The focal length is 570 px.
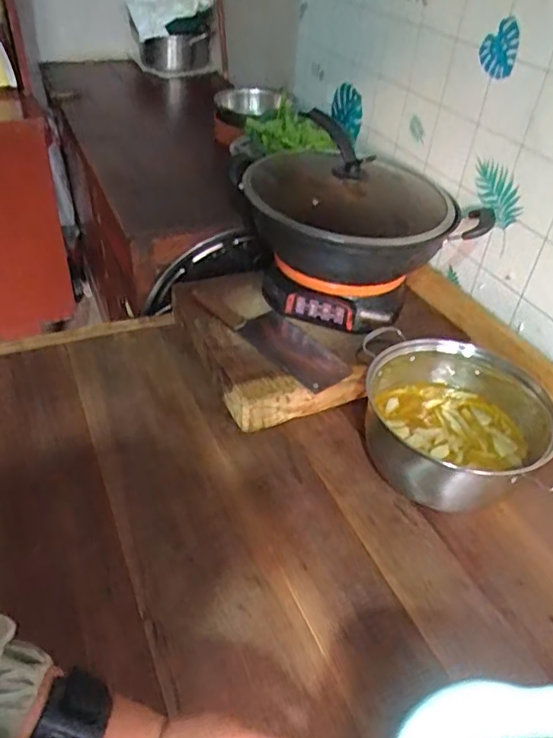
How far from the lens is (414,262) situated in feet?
2.90

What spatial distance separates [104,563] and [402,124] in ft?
3.10

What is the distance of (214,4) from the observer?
2057 mm

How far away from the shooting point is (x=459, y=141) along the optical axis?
99.7 cm

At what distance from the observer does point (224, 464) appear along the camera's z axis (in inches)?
31.40

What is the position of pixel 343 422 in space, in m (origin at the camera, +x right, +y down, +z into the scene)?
(0.105, 0.084, 0.893)

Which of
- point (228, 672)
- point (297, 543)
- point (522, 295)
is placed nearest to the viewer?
point (228, 672)

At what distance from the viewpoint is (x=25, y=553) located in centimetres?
69.3

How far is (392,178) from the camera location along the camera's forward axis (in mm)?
969

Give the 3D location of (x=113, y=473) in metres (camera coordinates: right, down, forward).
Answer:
(-0.217, 0.138, 0.760)

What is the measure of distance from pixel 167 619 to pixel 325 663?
178 millimetres

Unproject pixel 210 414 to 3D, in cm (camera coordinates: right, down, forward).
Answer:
(-10.1, 7.0, 87.7)

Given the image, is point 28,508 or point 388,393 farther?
point 388,393

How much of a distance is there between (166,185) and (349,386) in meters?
0.52

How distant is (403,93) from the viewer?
1.11 metres

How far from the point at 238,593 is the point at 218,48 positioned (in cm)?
215.0

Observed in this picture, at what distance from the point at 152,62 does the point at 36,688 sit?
2.29 meters

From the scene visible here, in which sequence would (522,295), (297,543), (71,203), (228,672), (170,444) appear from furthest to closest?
(71,203) → (522,295) → (170,444) → (297,543) → (228,672)

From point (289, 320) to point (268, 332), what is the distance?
0.04 meters

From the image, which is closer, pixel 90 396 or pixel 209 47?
pixel 90 396

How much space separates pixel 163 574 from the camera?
663mm

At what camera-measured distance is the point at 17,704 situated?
1.000 feet

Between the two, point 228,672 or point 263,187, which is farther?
point 263,187
